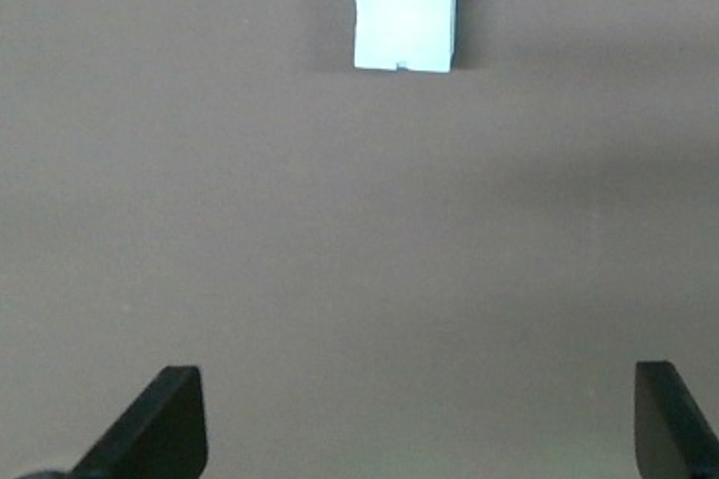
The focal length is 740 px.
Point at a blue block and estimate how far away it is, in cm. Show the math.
Location: (407, 0)
Edges: (357, 15), (454, 19)
Apparent size = sqrt((454 - 357)^2 + (19 - 15)^2) = 97 px
Real size ≈ 6.2 cm
Depth = focal length * real size / apparent size = 740 * 6.2 / 97 = 47.3 cm
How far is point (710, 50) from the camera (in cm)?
52.8
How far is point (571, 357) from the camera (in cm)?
61.3
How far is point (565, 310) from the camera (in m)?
0.599
